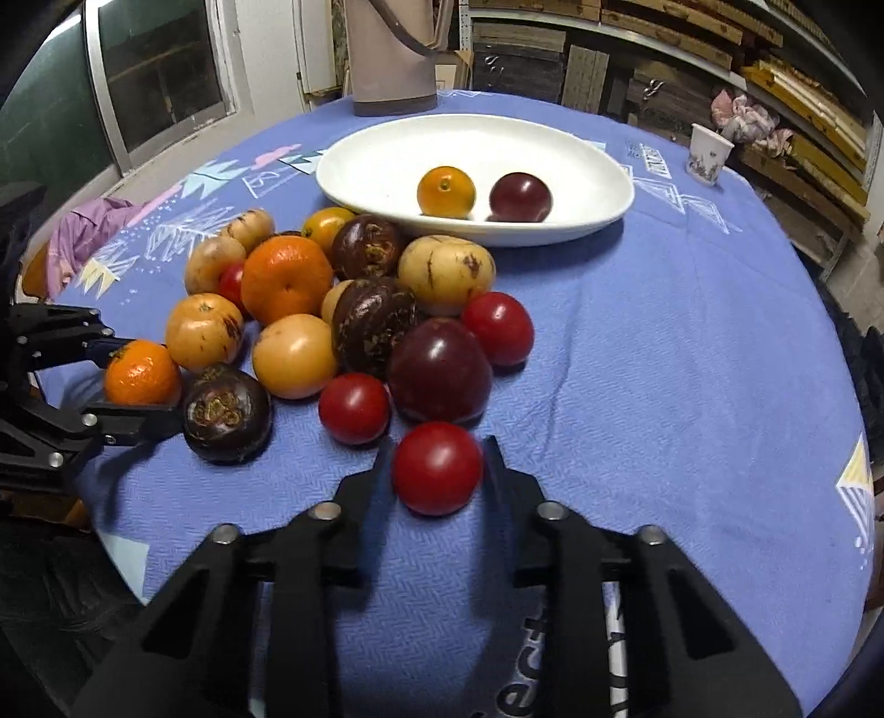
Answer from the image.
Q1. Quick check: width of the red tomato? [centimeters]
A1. roughly 3.0 cm

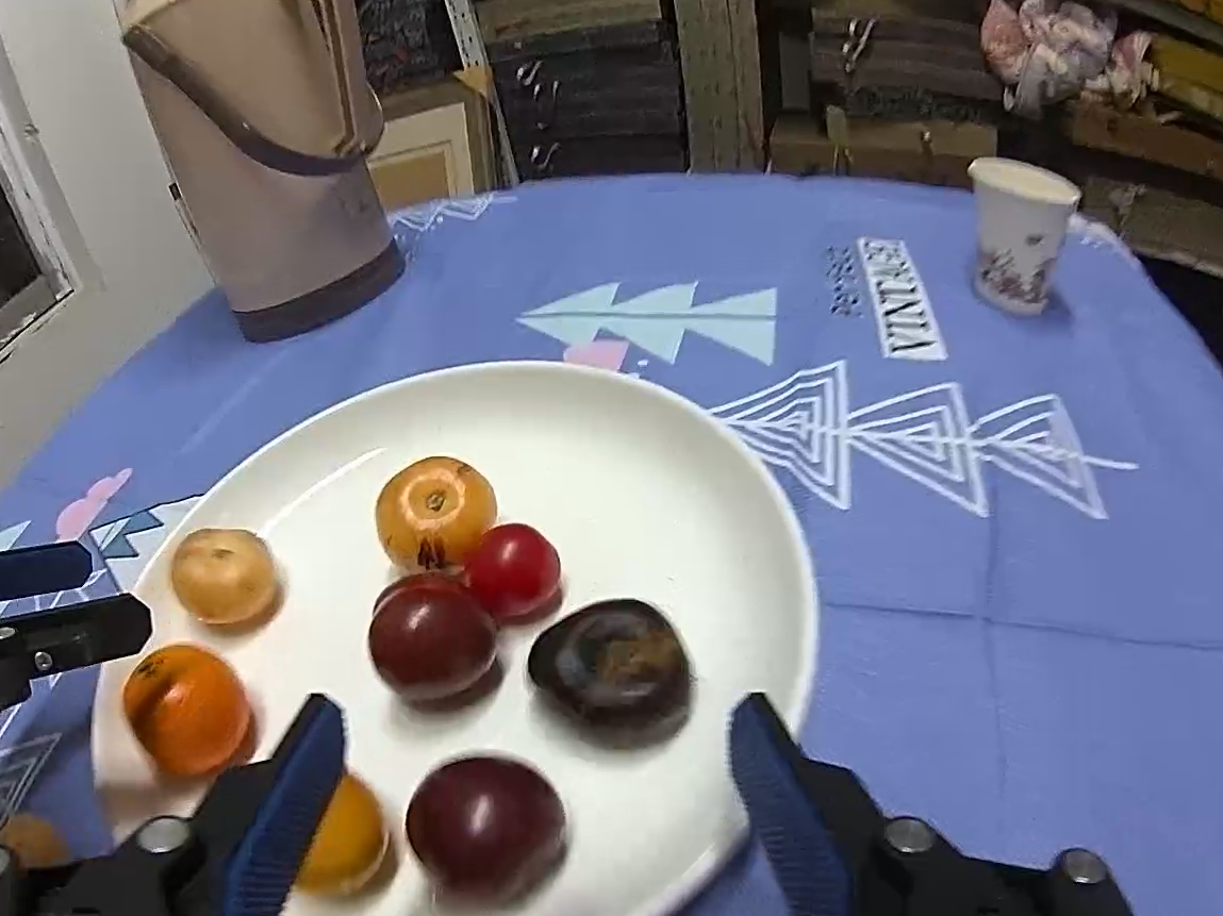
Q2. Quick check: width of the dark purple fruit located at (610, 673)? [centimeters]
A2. roughly 4.2 cm

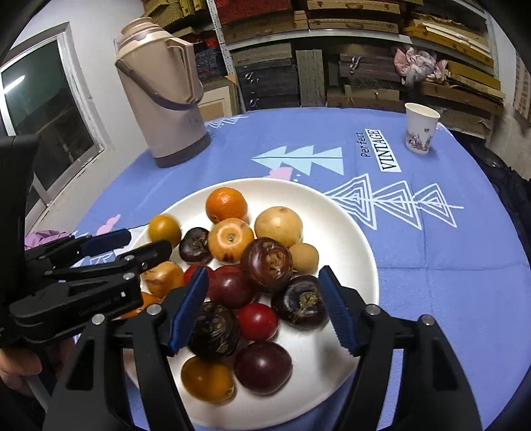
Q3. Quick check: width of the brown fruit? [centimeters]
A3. roughly 3.7 cm

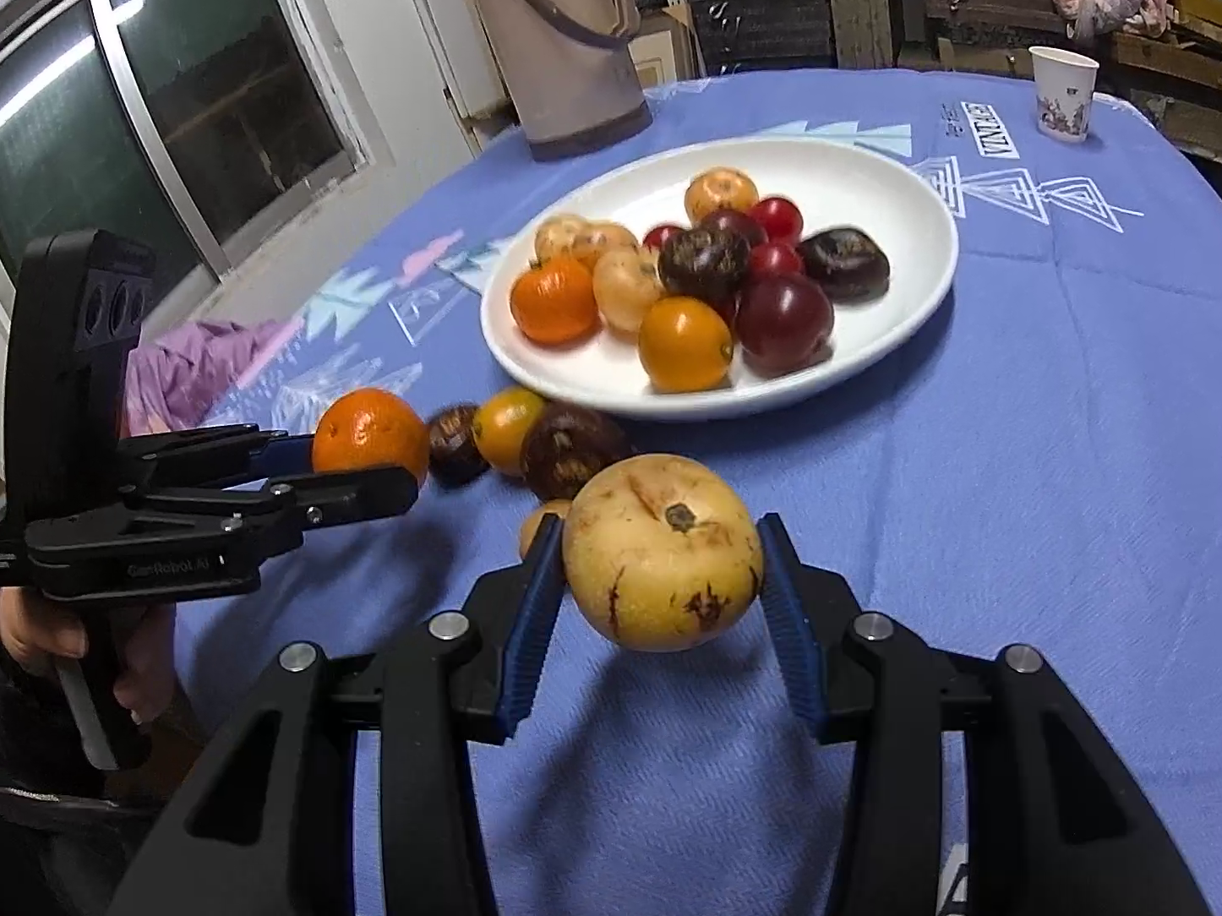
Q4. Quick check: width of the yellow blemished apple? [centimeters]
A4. roughly 4.1 cm

